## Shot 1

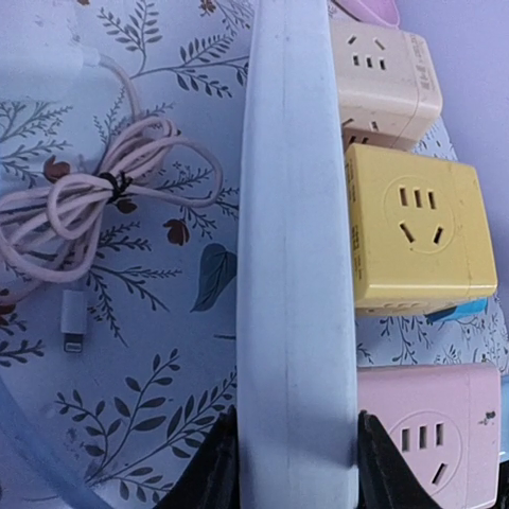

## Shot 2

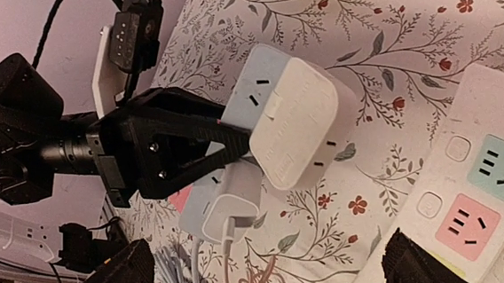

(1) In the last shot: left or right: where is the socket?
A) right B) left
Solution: A) right
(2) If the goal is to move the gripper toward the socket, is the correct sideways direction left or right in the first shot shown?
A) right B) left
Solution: A) right
